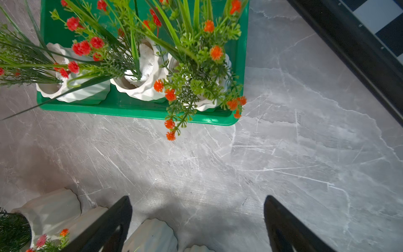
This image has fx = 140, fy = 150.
Query: how far to strafe and how far to raise or lower to aim at the box at (x=135, y=108)
[A] left by 97 millimeters; up by 8 millimeters
[B] right by 97 millimeters; up by 8 millimeters
Result: A
Query: Along the gripper's pointing direction, how far is the fingertip plane from the box at (x=135, y=108)?
[A] 22 millimeters
[B] 142 millimeters
[C] 41 millimeters
[D] 76 millimeters
Result: B
